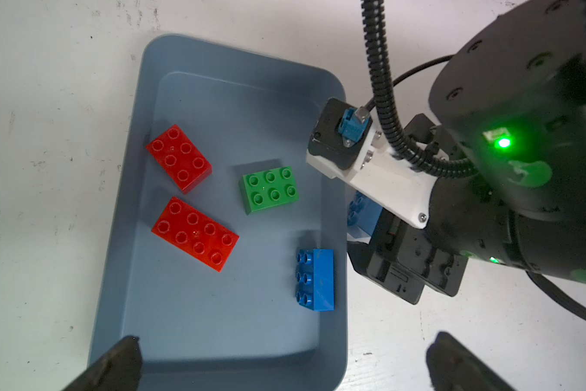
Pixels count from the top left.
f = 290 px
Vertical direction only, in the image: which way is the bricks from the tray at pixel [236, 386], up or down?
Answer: up
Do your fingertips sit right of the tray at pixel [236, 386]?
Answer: yes
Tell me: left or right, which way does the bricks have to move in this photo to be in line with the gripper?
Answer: right
